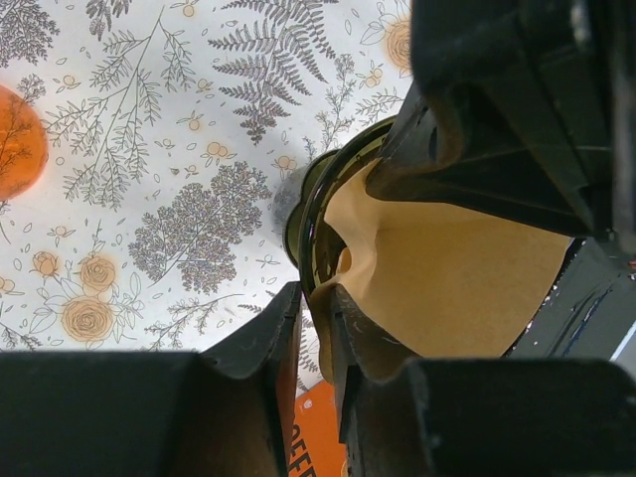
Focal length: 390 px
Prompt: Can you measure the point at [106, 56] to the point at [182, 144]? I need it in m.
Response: 0.086 metres.

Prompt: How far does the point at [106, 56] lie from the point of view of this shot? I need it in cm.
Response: 29.9 centimetres.

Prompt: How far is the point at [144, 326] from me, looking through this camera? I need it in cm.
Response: 33.5 centimetres.

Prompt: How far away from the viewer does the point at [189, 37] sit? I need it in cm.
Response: 30.9 centimetres.

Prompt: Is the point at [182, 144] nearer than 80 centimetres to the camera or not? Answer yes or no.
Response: Yes.

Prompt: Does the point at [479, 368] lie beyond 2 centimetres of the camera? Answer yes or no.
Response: Yes.

